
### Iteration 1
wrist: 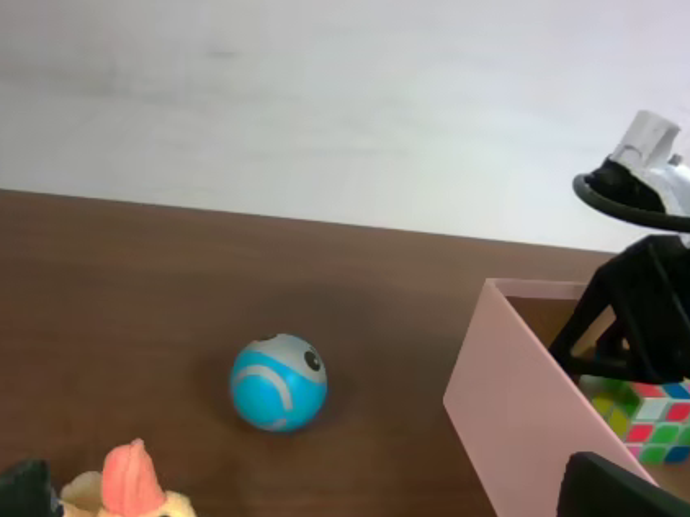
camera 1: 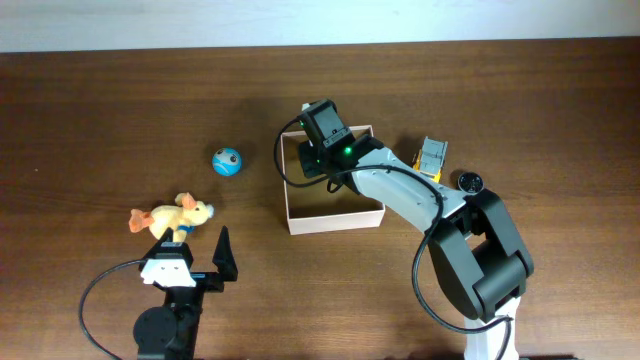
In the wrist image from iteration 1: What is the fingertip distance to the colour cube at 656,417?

30.8 cm.


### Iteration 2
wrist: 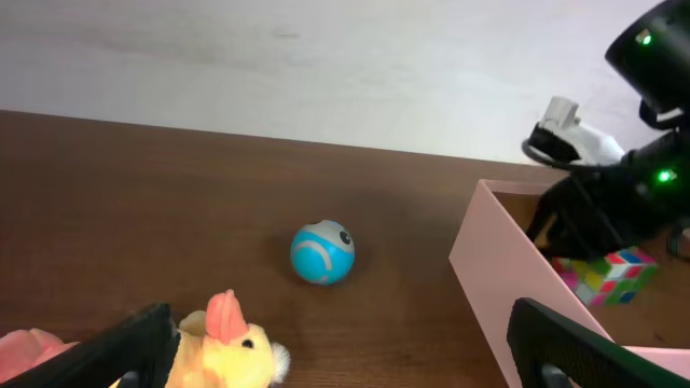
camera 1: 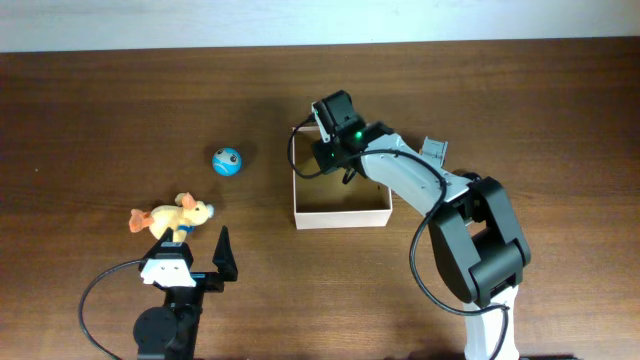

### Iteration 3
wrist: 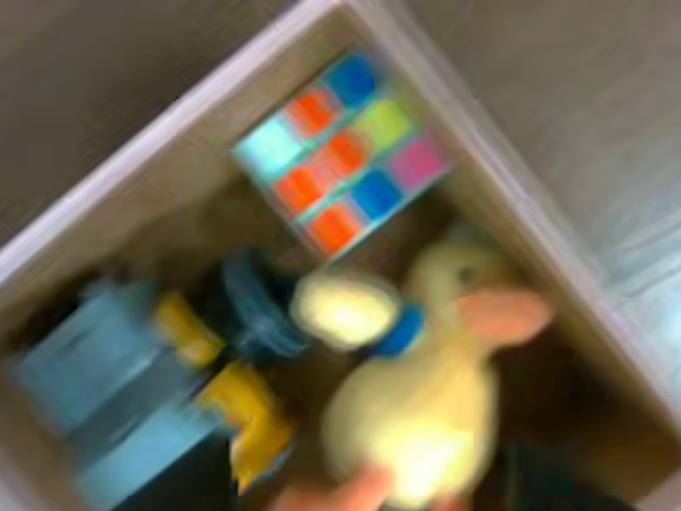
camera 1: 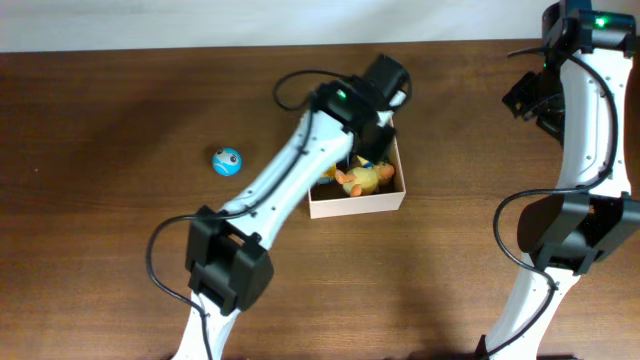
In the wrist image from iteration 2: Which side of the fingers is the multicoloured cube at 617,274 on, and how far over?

Right: 26.3 cm.

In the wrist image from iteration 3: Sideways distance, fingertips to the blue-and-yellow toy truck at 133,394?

Left: 8.6 cm.

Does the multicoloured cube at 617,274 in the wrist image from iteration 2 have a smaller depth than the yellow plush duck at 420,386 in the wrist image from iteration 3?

Nope.

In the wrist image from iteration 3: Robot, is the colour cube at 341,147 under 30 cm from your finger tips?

Yep.

